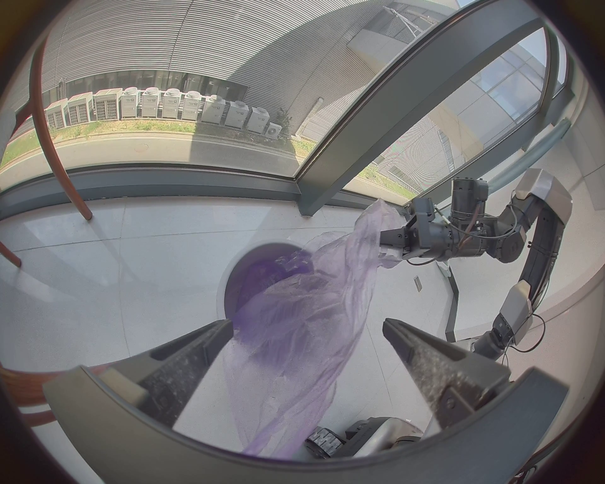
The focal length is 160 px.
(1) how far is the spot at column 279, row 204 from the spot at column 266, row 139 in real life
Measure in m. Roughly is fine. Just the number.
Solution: 0.26
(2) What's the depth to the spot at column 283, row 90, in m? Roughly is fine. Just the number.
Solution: 0.35
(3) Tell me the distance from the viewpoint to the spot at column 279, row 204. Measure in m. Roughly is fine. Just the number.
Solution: 0.65
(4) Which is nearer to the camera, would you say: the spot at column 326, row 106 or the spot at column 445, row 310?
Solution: spot at column 326, row 106
